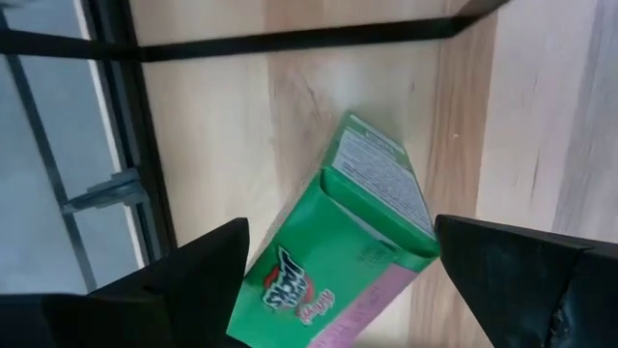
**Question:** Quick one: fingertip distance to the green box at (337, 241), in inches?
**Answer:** 0.8

